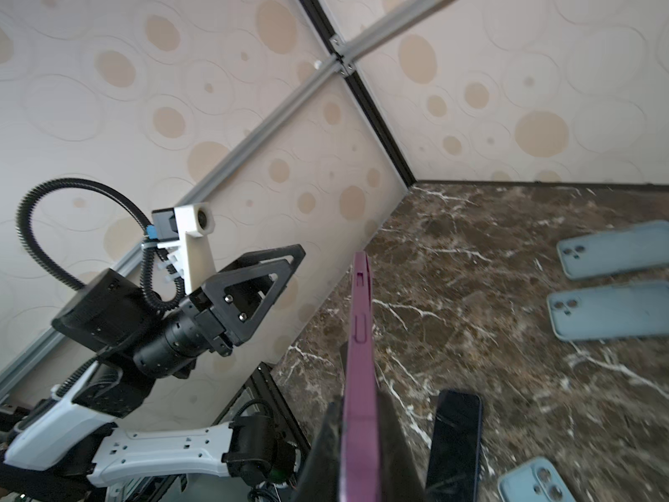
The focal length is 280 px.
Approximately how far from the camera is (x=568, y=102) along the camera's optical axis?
1.552ft

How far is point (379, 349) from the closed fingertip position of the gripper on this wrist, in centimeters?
53.6

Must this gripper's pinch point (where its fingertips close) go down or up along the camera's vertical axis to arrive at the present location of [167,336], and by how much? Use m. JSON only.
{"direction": "down", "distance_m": 0.034}

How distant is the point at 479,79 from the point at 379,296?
50.2 centimetres

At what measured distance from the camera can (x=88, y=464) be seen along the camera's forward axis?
440 mm

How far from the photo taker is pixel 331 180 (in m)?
0.848

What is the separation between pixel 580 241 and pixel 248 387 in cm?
84.0

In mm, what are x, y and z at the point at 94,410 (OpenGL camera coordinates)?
(-261, -164, -337)

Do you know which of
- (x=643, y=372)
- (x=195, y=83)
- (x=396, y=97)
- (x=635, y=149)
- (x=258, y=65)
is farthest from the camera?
(x=396, y=97)

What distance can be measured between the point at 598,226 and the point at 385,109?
0.599 meters

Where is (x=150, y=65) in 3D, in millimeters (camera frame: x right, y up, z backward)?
(-370, 353, -608)

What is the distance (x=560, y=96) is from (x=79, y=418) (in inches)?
33.08

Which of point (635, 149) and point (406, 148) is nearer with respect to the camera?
point (635, 149)

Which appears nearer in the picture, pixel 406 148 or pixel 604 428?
pixel 604 428

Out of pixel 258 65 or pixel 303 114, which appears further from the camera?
pixel 303 114

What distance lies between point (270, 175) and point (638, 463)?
0.805m

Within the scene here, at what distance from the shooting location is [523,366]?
1.338 feet

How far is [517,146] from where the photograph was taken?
0.604 metres

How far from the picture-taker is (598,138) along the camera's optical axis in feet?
1.564

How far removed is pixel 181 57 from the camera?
629mm

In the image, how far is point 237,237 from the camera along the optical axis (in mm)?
750

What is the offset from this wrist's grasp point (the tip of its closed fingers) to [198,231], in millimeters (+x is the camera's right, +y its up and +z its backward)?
(-143, 68, -202)

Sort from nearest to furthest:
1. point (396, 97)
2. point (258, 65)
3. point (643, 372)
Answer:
point (643, 372) → point (258, 65) → point (396, 97)

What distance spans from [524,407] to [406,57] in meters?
0.697

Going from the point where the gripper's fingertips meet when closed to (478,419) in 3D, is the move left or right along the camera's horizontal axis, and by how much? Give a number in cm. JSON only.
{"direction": "right", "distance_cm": 20.6}

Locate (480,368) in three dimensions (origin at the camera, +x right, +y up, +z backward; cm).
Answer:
(24.4, -18.3, -44.6)

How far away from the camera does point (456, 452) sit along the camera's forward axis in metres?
0.393
